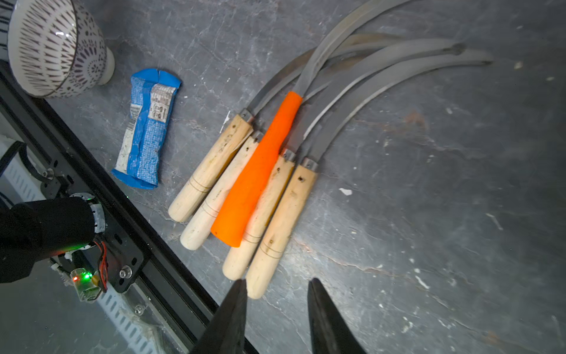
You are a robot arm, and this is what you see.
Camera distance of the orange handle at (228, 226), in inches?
Around 7.0 inches
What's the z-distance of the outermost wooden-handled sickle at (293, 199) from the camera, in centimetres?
Around 18.2 centimetres
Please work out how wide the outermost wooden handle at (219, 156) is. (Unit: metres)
Around 0.023 metres
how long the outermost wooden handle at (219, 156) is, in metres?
Around 0.124 metres
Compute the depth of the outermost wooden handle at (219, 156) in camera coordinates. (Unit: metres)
Around 0.200 metres
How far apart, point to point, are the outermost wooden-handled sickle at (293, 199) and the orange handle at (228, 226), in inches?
Around 2.5 inches
